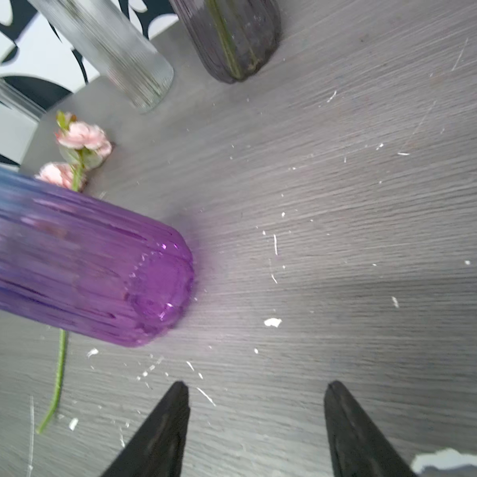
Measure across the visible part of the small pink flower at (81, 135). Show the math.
True span ~ 7.5 cm
Edges: (56, 133), (106, 137)
Span in the image = sqrt((106 - 56)**2 + (137 - 133)**2) = 50 px
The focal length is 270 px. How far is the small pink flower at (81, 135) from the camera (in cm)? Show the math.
Depth = focal length * true span / span in the image = 270 * 7.5 / 50 = 40.5 cm
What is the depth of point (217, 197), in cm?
25.9
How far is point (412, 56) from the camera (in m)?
0.20
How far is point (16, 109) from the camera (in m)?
0.71
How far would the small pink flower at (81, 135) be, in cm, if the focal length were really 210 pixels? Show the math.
Depth = focal length * true span / span in the image = 210 * 7.5 / 50 = 31.5 cm
